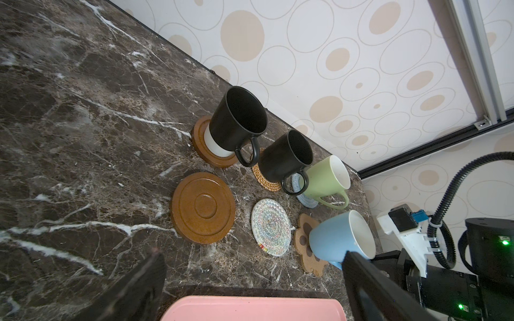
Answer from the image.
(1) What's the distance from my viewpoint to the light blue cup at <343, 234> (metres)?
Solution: roughly 0.327 m
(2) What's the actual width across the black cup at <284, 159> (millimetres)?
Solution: roughly 114 mm
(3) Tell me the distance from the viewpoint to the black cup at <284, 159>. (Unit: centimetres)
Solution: roughly 36.3 cm
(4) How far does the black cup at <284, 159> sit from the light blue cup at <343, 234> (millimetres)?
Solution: roughly 167 mm
